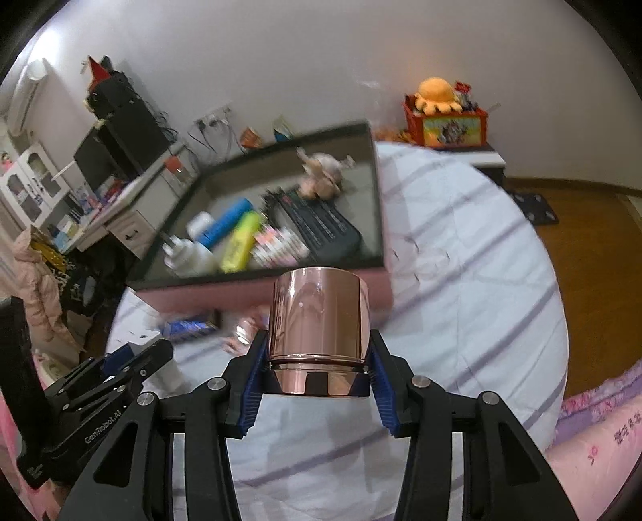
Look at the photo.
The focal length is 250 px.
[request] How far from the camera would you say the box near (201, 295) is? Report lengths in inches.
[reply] I'd say 8.1 in.
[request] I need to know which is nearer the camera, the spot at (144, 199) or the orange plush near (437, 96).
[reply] Pretty sure it's the orange plush near (437, 96).
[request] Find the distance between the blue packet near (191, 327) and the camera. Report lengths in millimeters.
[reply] Roughly 218 mm from the viewpoint.
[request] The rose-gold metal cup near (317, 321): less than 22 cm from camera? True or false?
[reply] true
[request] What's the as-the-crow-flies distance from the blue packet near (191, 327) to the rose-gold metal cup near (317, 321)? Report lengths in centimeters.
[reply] Approximately 17.5 cm.
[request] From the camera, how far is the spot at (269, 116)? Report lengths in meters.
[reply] Roughly 0.992 m.
